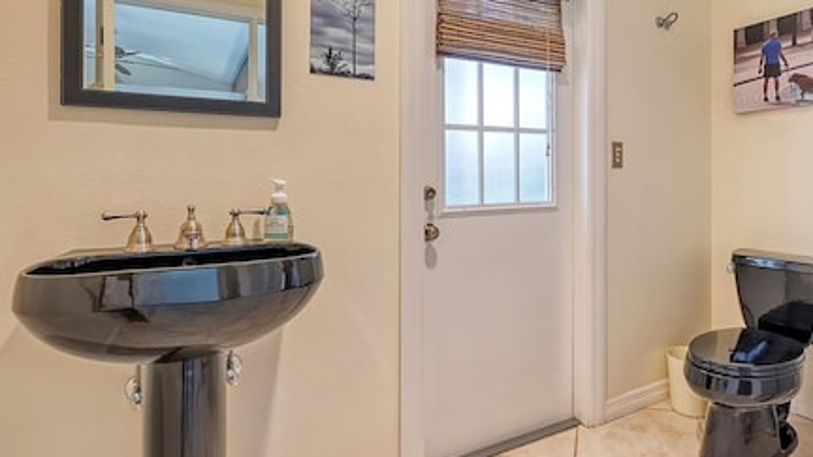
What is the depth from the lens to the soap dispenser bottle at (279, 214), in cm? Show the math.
Edge pixels: (278, 179), (278, 240)
Physical size across the line of sight ≈ 16.5 cm
Apparent size = 240 − 179 = 61 px
Focal length ≈ 530 px
Distance = focal length × physical size ÷ apparent size = 530 × 16.5 ÷ 61 = 143.4 cm
